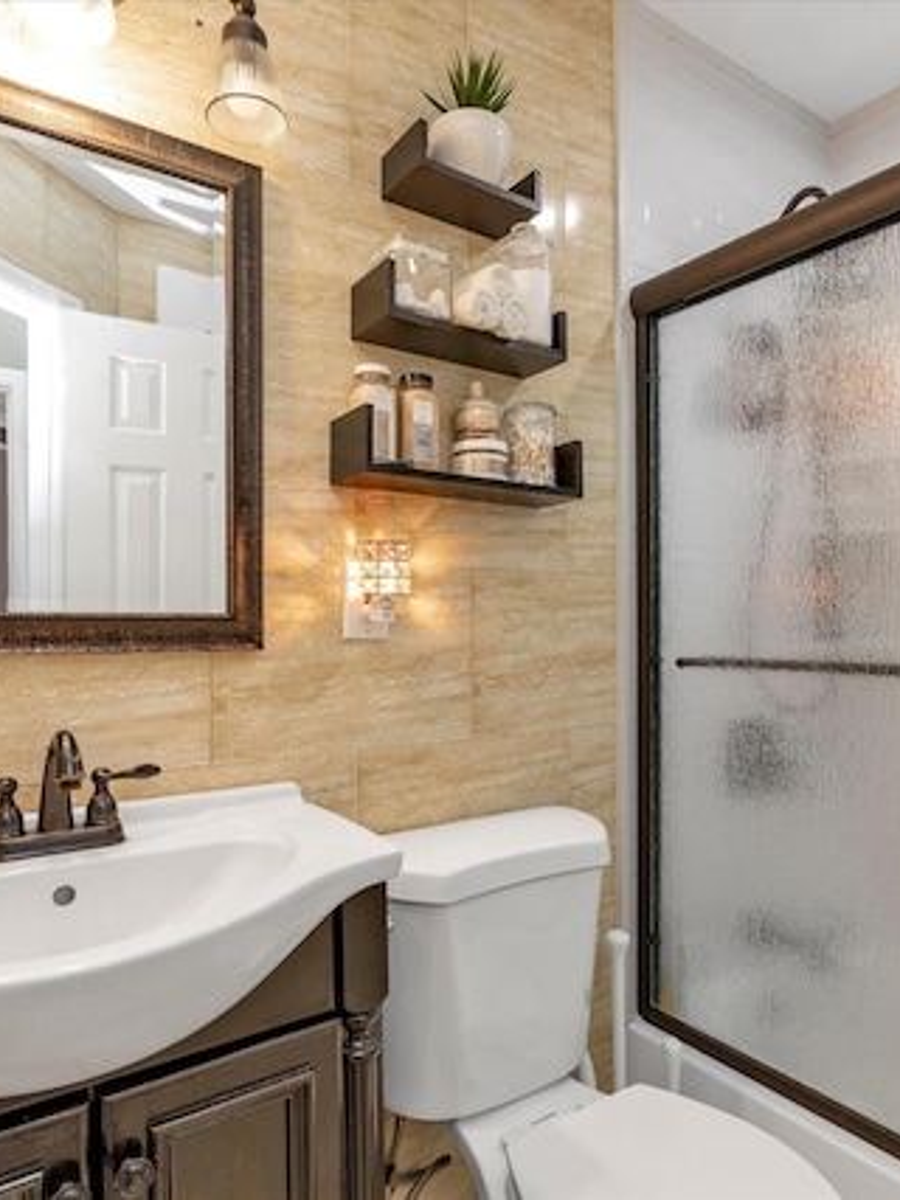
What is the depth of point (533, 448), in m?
1.536
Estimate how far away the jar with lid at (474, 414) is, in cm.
147.7
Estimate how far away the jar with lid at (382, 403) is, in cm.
138.3
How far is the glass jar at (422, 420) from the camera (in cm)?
140.7
